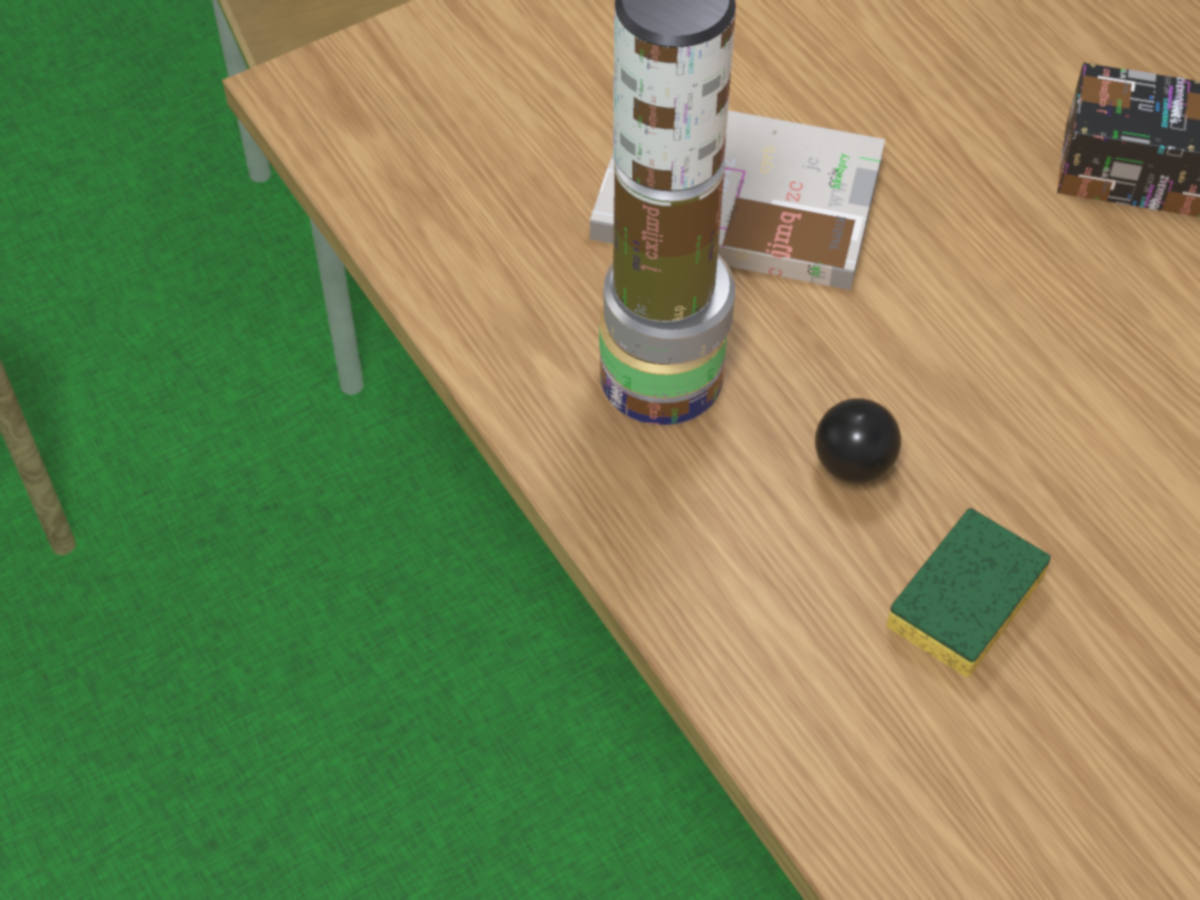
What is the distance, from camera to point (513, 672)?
2174mm

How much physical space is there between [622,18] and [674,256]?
178 mm

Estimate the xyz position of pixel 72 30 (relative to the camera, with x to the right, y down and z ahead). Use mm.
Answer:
(-745, -593, 2757)

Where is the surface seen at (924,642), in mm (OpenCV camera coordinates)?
(202, 120, 1215)

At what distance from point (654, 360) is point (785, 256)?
0.577 feet

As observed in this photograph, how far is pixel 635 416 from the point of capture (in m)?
1.316

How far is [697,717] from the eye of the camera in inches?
47.15

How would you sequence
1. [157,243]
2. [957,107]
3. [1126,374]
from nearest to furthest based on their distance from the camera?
[1126,374]
[957,107]
[157,243]

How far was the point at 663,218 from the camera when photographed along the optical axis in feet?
3.788

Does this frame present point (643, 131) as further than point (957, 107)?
No

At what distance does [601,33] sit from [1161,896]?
2.577ft

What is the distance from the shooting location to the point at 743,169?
1.429 meters

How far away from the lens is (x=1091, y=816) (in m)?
1.161

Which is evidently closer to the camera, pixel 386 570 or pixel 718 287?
pixel 718 287

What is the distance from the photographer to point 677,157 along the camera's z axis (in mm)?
1111

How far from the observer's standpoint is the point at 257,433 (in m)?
2.360

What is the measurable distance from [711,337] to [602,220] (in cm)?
18.9
